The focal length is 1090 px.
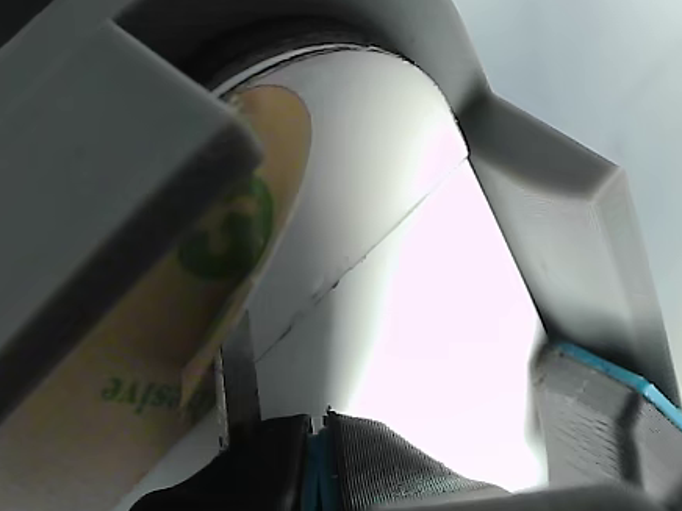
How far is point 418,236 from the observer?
12.7 centimetres

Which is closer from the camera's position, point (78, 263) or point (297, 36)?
point (78, 263)

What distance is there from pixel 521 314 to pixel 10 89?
85mm

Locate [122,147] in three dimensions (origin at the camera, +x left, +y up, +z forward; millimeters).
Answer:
(17, 8, 83)

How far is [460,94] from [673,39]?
23.4cm

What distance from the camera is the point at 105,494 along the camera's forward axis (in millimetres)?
113

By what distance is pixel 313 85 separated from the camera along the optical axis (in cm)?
10.4

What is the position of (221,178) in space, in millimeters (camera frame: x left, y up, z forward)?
(9, 6, 82)

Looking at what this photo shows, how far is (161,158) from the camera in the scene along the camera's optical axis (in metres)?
0.081

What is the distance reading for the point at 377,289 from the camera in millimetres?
128

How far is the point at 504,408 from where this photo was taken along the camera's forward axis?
0.163 meters

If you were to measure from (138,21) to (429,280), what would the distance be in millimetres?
54

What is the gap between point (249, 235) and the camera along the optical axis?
10.8 cm

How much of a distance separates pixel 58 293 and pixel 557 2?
23.7cm

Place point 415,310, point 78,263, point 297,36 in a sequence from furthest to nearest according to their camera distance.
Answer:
1. point 415,310
2. point 297,36
3. point 78,263

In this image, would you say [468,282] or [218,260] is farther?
[468,282]

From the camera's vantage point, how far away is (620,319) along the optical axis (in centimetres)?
14.2

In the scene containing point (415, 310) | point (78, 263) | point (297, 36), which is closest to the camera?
point (78, 263)

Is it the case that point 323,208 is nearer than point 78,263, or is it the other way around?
point 78,263

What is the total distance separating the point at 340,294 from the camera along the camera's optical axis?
123 mm

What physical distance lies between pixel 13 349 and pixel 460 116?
0.069m

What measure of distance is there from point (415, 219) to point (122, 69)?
47 millimetres

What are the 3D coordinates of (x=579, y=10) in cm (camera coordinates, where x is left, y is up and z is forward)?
(-6.8, 7.0, 29.7)
